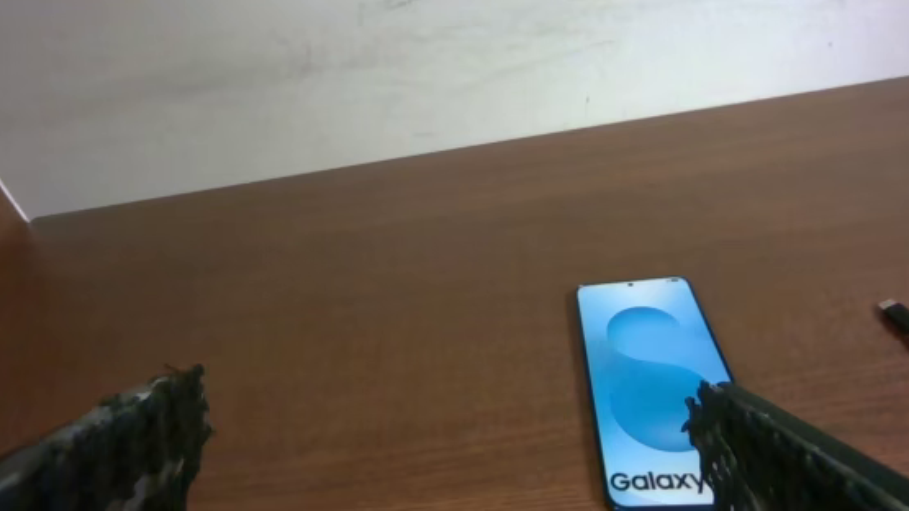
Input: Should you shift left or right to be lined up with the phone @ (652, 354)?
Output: right
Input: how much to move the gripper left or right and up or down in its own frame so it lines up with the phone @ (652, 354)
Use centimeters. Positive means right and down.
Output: [11.3, 13.7]
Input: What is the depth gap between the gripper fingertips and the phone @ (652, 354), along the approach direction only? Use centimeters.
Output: 17.3
